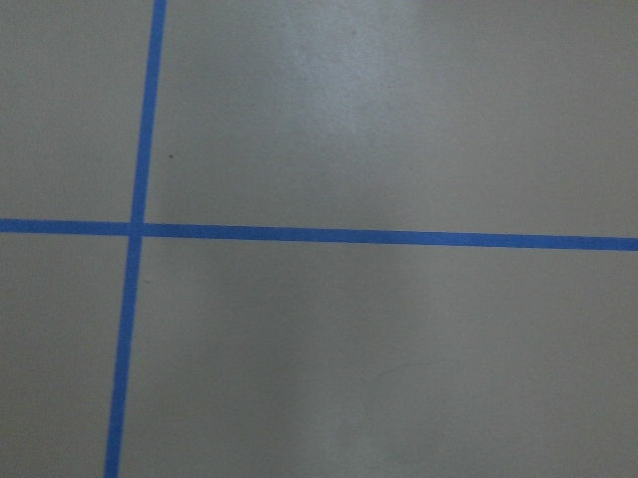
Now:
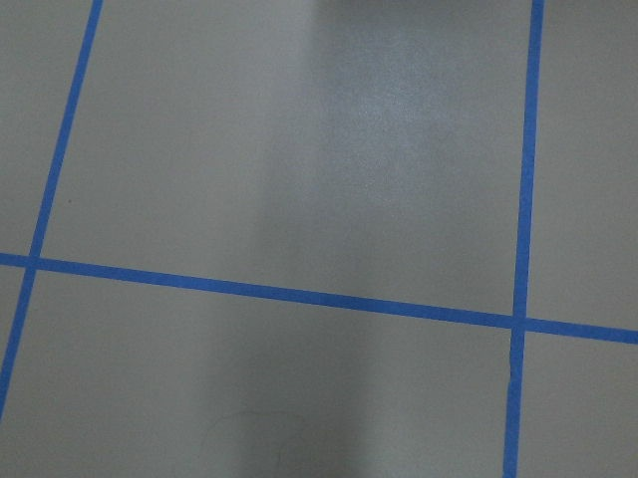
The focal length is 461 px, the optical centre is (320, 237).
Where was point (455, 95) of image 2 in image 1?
[571, 21]
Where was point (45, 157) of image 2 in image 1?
[132, 109]
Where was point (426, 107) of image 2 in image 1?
[545, 34]
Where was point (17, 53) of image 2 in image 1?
out of view
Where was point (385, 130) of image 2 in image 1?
[507, 61]
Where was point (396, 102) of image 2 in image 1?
[514, 30]
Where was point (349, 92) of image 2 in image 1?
[465, 22]
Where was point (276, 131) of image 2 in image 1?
[394, 67]
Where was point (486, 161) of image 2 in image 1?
[611, 87]
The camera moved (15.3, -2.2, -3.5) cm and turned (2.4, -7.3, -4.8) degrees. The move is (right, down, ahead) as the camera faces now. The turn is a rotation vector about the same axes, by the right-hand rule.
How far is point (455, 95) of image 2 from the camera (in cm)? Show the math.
Match in image 1: (571, 21)
Lens distortion: small
With the camera's turn undone = (571, 21) rotated by (-2.4, 7.3, 4.8) degrees = (666, 52)
Shift in x = 666 - 455 = 211 px
Pixels from centre = 666 - 320 = 346 px
Depth = (focal length × move right - pixels from centre × move ahead) / shift = (461 × 15.3 - 346 × (-3.5)) / 211 = (7053.3 - (-1211)) / 211 = 8264.3 / 211 = 39.2 cm
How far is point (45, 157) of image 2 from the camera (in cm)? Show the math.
Match in image 1: (132, 109)
Lens distortion: small
With the camera's turn undone = (132, 109) rotated by (-2.4, 7.3, 4.8) degrees = (209, 122)
Shift in x = 209 - 45 = 164 px
Pixels from centre = 209 - 320 = -111 px
Depth = (focal length × move right - pixels from centre × move ahead) / shift = (461 × 15.3 - (-111) × (-3.5)) / 164 = (7053.3 - 388.5) / 164 = 6664.8 / 164 = 40.6 cm
